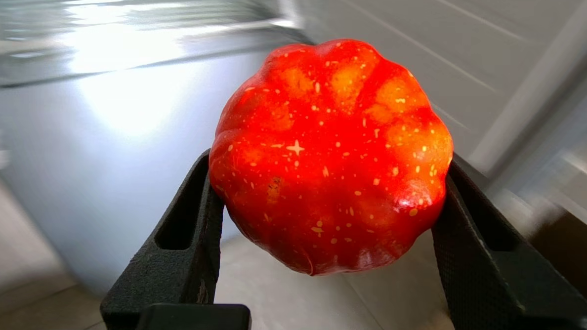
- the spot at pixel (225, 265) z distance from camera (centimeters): 107
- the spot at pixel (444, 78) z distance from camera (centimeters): 38
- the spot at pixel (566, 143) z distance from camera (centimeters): 30
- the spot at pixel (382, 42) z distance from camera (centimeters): 44
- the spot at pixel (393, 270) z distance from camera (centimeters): 114
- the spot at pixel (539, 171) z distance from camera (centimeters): 33
